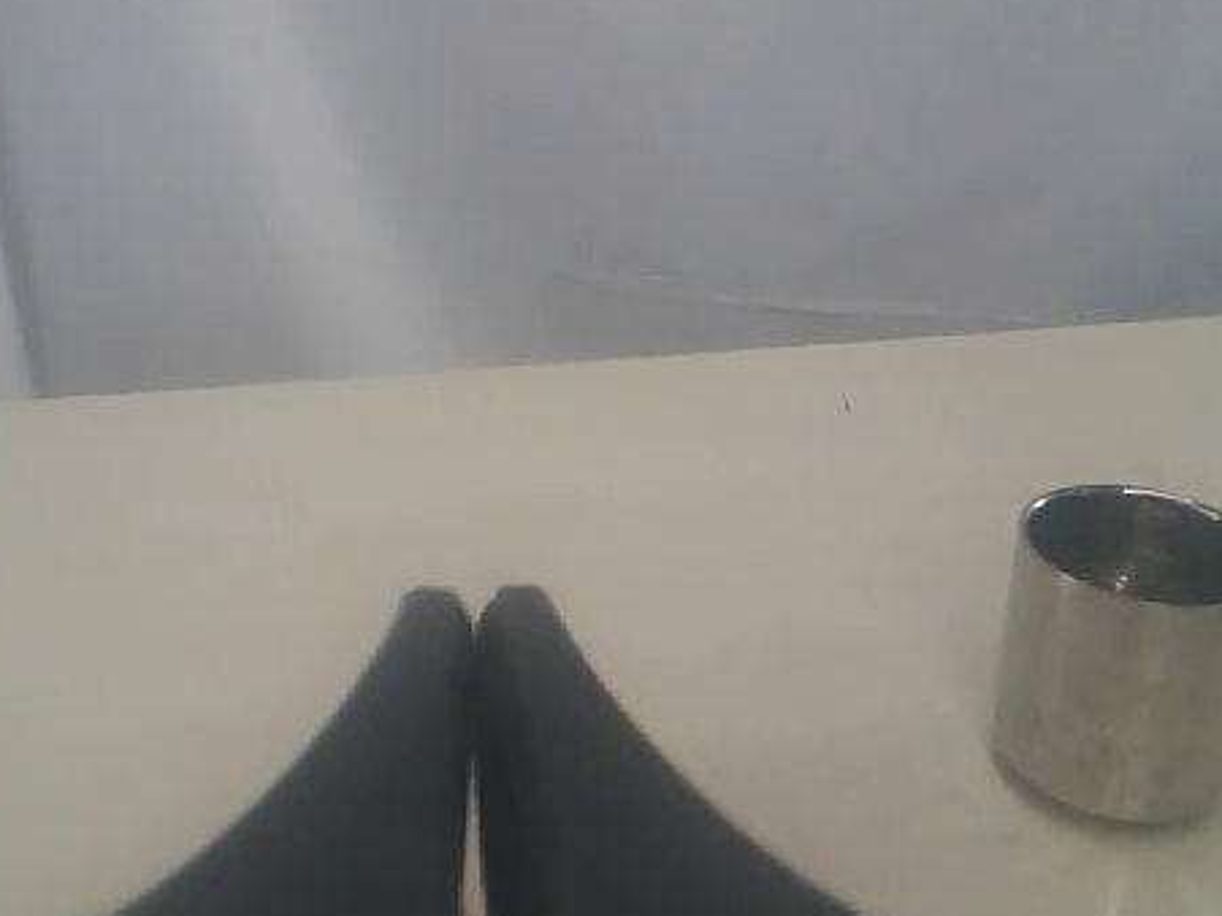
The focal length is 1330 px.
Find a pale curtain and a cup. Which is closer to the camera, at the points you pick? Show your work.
Pale curtain: pixel (570, 36), depth ≈ 84.4 cm
Cup: pixel (1128, 651), depth ≈ 40.0 cm
Comparison: 40.0 < 84.4
Answer: cup
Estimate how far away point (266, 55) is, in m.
0.823
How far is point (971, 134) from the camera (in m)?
0.901
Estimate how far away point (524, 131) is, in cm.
86.8
